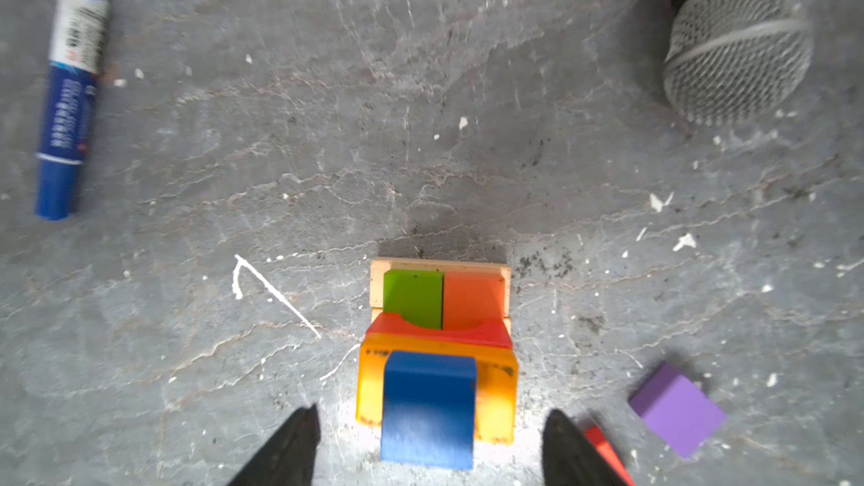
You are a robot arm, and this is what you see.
If you trim the photo inward from its right edge, which gets cut off first, the blue cube at (429, 382) or the small purple wooden cube at (682, 415)? -> the small purple wooden cube
Which side of the blue cube at (429, 382) is the inner side, facing the small purple wooden cube at (682, 415), in the image, right or left? -> right
